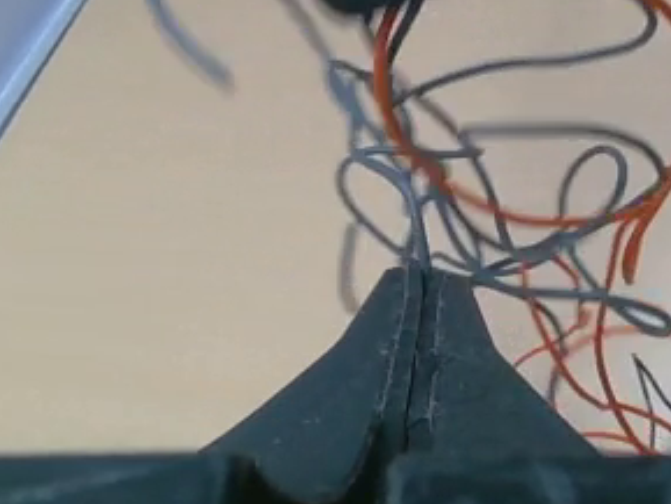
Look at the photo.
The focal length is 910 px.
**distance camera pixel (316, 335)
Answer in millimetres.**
430 millimetres

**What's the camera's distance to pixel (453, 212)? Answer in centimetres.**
41.6 centimetres

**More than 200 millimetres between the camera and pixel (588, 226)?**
yes

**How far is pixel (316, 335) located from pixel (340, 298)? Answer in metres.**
0.020 metres

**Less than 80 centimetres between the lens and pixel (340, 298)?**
yes

